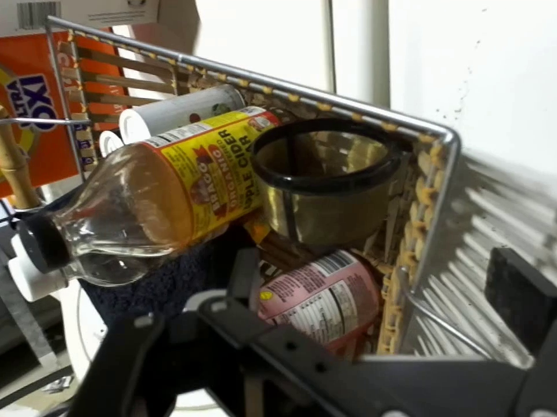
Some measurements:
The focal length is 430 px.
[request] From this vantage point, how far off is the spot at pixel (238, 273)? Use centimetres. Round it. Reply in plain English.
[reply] The spot at pixel (238, 273) sits about 13 cm away.
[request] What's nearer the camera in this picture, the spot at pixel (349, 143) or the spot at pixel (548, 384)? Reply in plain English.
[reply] The spot at pixel (548, 384), I think.
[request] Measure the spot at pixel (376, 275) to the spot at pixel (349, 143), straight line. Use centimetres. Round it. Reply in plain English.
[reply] I'd say 8 cm.
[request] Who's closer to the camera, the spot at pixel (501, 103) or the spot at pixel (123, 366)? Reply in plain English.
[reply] Going with the spot at pixel (123, 366).
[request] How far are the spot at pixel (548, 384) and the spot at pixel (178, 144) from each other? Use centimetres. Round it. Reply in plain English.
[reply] The distance is about 19 cm.
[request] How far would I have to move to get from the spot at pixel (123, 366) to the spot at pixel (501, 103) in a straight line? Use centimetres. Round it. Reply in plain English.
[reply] It comes to 24 cm.
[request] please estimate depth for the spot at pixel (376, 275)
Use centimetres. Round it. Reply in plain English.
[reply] 24 cm, roughly.
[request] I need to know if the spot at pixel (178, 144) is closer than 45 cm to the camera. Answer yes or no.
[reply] Yes.
